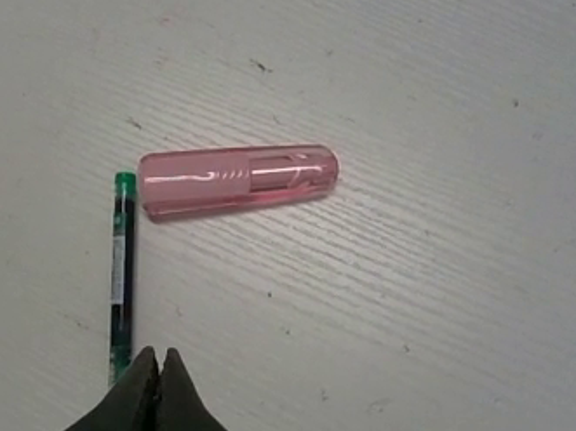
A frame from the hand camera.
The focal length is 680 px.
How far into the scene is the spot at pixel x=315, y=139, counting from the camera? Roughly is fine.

12in

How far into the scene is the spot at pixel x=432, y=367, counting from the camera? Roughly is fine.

11in

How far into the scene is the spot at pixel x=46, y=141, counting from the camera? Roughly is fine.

12in

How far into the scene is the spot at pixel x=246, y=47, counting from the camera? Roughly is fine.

13in

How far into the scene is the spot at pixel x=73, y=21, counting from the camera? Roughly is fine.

13in

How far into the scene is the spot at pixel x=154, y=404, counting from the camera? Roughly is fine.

4in

